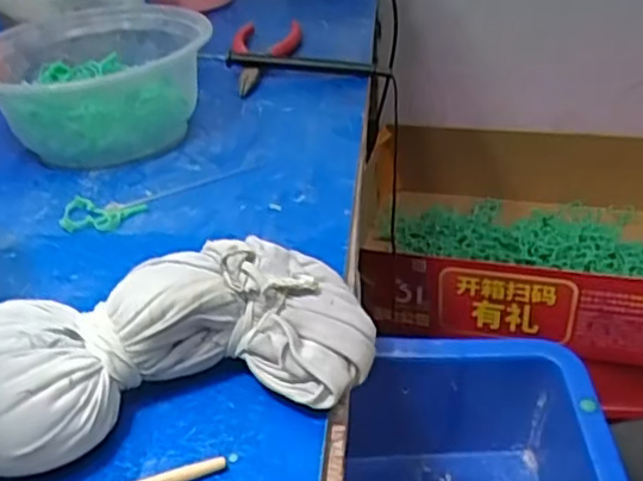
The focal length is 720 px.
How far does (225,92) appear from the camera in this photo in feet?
1.58

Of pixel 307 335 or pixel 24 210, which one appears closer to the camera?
pixel 307 335

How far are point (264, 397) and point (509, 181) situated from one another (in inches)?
26.02

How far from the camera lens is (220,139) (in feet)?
1.37

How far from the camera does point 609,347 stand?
625 mm

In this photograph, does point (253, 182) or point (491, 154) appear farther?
point (491, 154)

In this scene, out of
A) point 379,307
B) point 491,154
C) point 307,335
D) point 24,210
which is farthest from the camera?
point 491,154

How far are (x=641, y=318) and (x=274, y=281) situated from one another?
0.46 m

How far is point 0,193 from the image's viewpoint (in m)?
0.39

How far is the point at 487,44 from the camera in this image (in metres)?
0.89

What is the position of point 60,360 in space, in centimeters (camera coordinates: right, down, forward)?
(-8.1, 3.7, 22.2)

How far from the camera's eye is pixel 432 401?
14.66 inches

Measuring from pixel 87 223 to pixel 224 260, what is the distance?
13.3 centimetres

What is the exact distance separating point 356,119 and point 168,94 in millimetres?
113

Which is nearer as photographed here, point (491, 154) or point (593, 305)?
point (593, 305)

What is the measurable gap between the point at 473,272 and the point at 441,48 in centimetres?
40.9

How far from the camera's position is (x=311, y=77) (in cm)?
48.1

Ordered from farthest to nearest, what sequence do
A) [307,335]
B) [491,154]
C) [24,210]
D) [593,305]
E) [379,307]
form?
[491,154], [379,307], [593,305], [24,210], [307,335]

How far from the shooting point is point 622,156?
78.9 centimetres

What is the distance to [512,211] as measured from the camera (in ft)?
2.81

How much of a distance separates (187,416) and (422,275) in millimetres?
420

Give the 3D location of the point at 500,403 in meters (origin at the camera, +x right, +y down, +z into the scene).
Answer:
(0.092, 0.083, 0.374)

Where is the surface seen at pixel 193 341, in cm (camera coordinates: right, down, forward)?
(-4.3, 3.3, 24.0)
